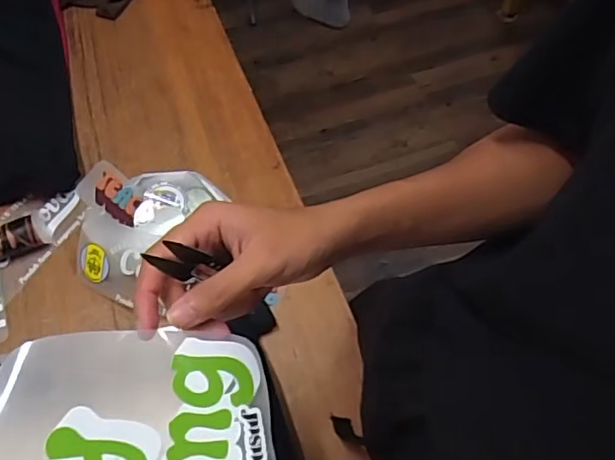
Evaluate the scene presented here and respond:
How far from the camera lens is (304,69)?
1.991 meters

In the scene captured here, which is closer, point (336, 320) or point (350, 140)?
point (336, 320)

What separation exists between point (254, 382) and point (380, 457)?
311 mm

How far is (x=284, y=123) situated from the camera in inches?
74.73

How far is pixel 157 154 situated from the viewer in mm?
868

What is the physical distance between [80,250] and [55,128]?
0.248 m

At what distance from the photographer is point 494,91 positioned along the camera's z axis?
411 mm

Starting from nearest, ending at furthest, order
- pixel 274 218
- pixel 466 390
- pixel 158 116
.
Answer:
pixel 274 218
pixel 466 390
pixel 158 116

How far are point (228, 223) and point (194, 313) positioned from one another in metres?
0.059

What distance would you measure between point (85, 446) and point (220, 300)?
0.101 metres

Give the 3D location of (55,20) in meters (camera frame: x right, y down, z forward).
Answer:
(-0.456, -0.379, 0.978)

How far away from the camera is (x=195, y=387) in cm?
30.5

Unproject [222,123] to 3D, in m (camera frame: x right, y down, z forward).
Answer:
(-0.142, -0.175, 0.913)

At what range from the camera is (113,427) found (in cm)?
27.8

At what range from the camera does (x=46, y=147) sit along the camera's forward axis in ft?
2.817

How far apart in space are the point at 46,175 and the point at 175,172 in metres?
0.212

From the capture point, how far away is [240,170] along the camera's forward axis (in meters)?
0.869

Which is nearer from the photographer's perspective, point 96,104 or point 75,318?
point 75,318

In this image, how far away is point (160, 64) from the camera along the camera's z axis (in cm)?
97.0

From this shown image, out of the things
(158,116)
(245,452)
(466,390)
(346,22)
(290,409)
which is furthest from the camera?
(346,22)

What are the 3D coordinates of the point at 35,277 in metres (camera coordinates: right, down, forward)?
(-0.385, 0.066, 0.763)

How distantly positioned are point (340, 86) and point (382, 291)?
1.477 metres

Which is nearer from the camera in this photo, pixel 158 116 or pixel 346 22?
pixel 158 116
